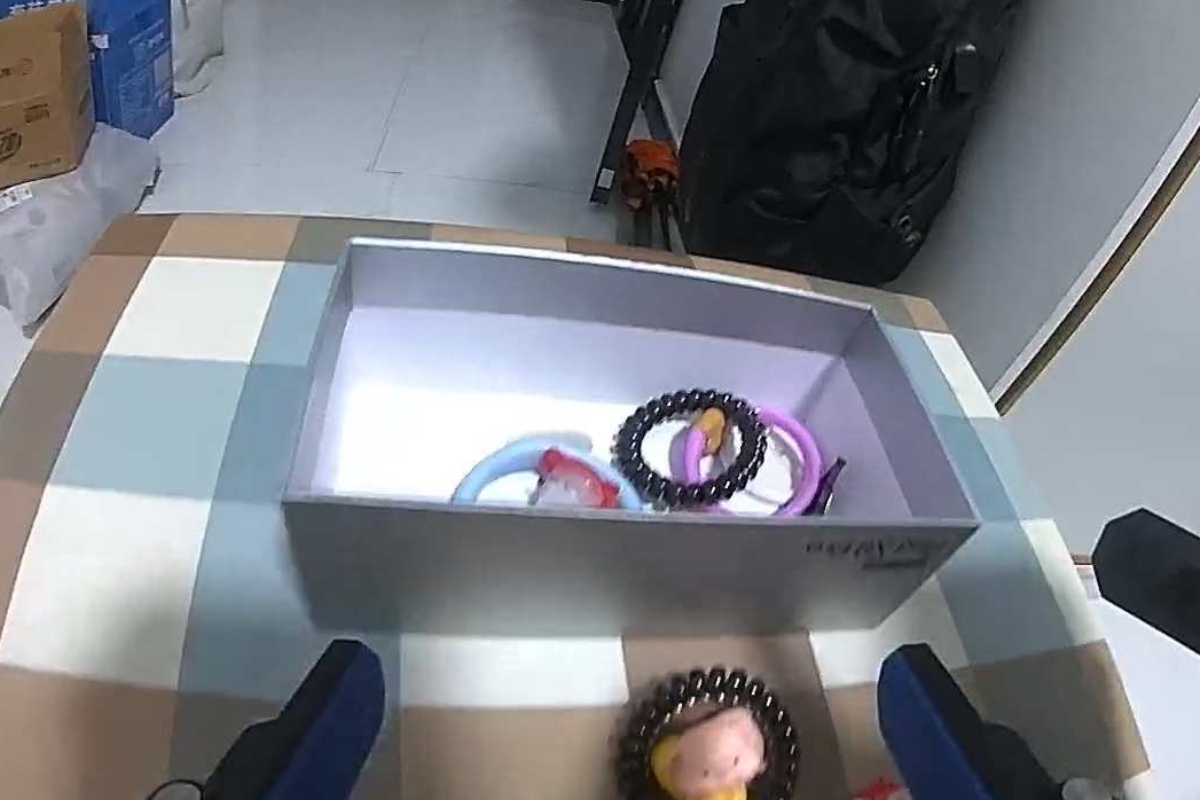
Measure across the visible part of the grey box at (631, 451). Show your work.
Real span: about 11.2 cm
Endpoints: (626, 630), (638, 262)
Apparent span = sqrt((638 - 626)^2 + (630 - 262)^2) = 368 px
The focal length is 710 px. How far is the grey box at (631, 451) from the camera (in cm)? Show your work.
Distance from the camera = focal length * real span / apparent span = 710 * 11.2 / 368 = 21.6 cm
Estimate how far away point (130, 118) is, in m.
0.878
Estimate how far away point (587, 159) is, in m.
1.254
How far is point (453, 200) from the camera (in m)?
1.063
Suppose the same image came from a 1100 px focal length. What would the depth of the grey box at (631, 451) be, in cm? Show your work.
Distance from the camera = focal length * real span / apparent span = 1100 * 11.2 / 368 = 33.5 cm
